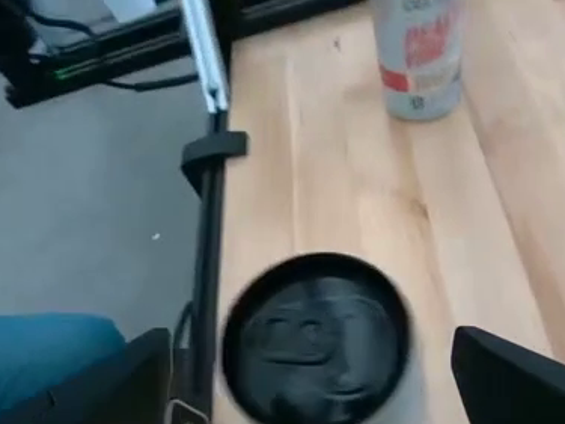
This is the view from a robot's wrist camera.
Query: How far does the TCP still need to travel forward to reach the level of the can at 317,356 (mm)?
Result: 13 mm.
